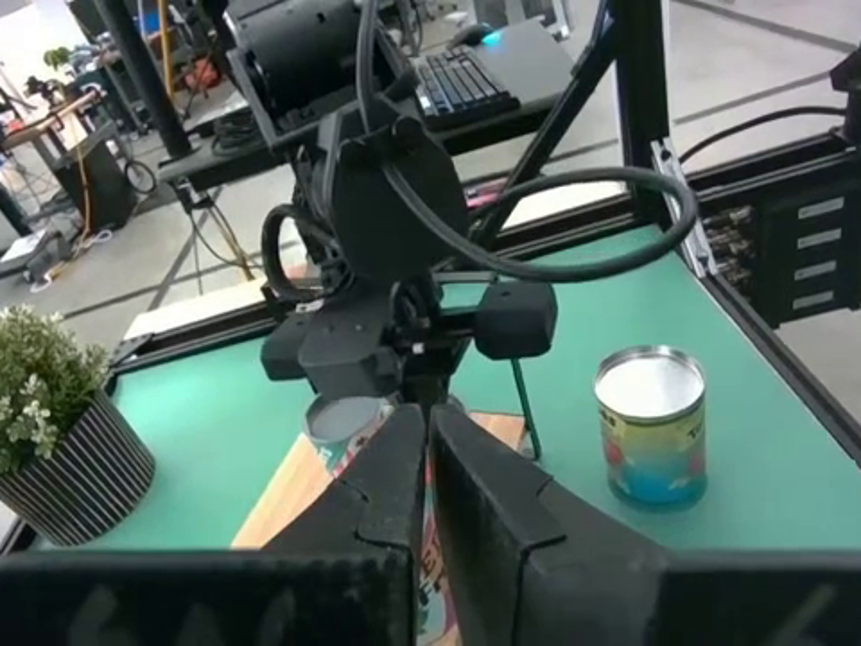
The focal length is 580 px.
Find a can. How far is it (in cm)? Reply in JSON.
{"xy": [648, 379], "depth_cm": 37.4}
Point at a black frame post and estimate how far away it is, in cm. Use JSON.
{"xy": [130, 51], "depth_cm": 101.7}
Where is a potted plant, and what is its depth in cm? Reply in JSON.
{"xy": [15, 427], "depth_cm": 48.2}
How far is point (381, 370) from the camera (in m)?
0.291
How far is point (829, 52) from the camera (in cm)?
279.4
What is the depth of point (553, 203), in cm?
76.9
